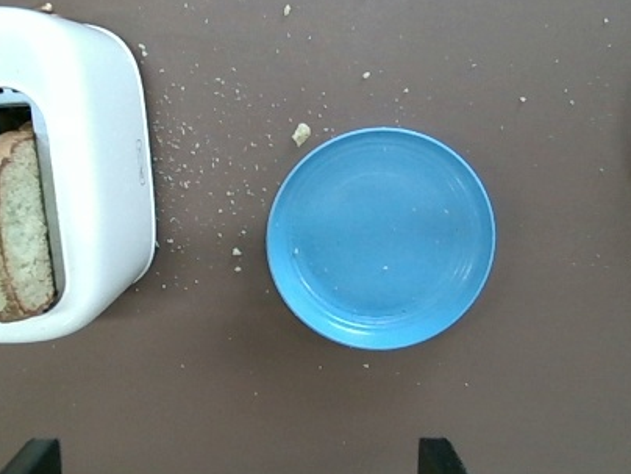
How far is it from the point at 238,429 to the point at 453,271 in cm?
25.8

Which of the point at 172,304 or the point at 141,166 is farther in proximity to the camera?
the point at 172,304

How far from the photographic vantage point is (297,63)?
51.6cm

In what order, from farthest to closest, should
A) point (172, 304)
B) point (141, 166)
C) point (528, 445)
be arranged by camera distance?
point (528, 445) > point (172, 304) > point (141, 166)

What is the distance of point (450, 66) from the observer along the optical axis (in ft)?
1.703

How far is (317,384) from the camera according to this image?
0.584 metres

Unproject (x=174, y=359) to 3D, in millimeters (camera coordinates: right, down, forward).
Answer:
(-136, 117, 576)

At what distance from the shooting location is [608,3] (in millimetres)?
510

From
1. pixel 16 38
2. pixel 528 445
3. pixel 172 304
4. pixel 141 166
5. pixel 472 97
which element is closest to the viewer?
pixel 16 38

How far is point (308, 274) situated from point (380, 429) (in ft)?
0.568

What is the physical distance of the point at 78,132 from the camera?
0.377 meters

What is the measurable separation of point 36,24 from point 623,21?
45.9 cm

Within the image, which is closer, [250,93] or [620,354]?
[250,93]

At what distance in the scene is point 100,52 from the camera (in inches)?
16.66

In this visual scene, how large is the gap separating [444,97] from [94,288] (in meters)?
0.327

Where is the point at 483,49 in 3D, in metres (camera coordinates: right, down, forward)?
(0.142, -0.159, 0.517)

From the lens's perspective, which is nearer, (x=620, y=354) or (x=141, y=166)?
(x=141, y=166)

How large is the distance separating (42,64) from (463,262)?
37.4cm

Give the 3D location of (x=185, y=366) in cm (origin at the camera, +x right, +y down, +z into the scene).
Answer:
(-12.6, 12.4, 57.7)

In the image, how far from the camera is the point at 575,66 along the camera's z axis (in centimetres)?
52.1

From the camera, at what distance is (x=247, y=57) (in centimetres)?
51.4

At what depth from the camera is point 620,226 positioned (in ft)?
1.815

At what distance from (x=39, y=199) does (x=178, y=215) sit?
0.582 ft
